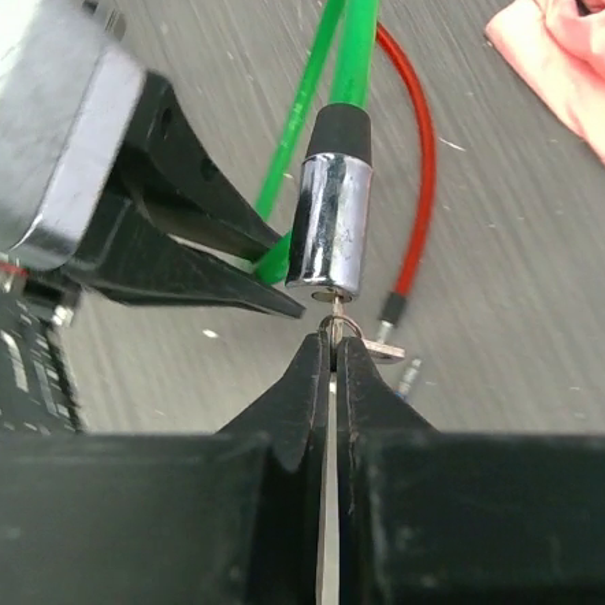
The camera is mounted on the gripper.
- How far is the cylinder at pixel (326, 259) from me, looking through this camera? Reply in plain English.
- The range from the camera to the cylinder at pixel (326, 259) is 0.144 m.
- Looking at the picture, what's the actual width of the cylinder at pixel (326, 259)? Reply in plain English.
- Measured across, the cylinder at pixel (326, 259) comes to 0.020 m.
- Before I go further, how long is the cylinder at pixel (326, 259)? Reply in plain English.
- Based on the photo, the length of the cylinder at pixel (326, 259) is estimated at 0.042 m.
